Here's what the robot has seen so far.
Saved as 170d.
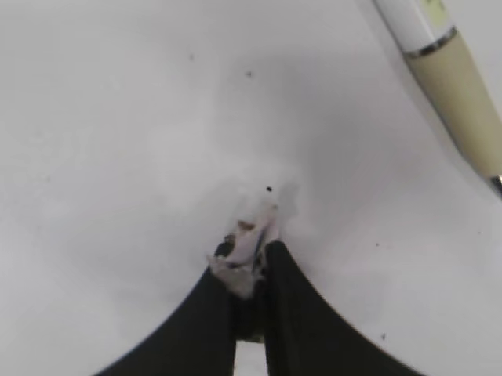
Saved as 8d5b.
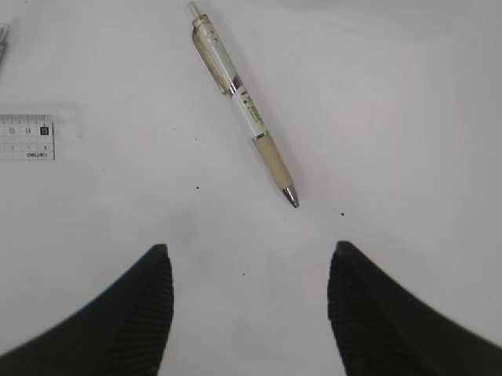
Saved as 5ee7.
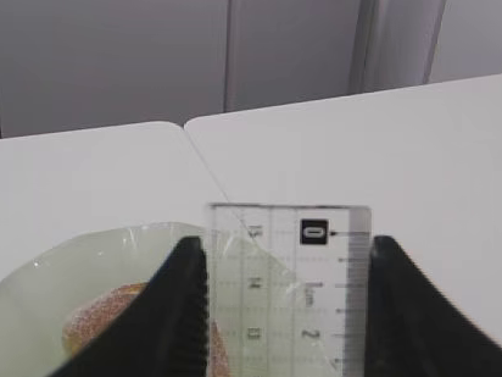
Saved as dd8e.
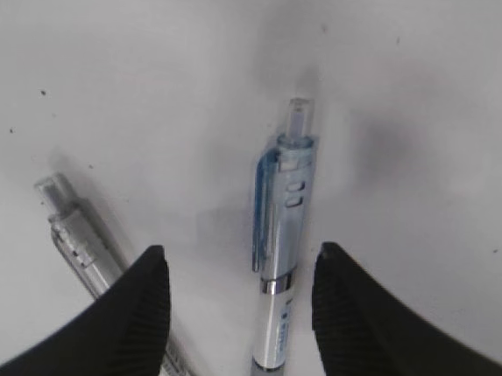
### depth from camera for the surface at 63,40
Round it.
approx. 12 cm

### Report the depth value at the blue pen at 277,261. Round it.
approx. 14 cm

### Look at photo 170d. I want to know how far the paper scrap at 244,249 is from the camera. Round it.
approx. 10 cm

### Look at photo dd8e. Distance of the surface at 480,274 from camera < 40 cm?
yep

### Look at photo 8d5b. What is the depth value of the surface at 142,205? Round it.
approx. 26 cm

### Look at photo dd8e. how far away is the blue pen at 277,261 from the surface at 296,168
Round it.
approx. 3 cm

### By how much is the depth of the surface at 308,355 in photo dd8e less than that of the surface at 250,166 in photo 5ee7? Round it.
50 cm

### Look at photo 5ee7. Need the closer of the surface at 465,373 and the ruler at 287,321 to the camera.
the surface at 465,373

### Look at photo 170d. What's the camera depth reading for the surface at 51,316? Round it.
approx. 13 cm

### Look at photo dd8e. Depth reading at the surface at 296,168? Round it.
approx. 12 cm

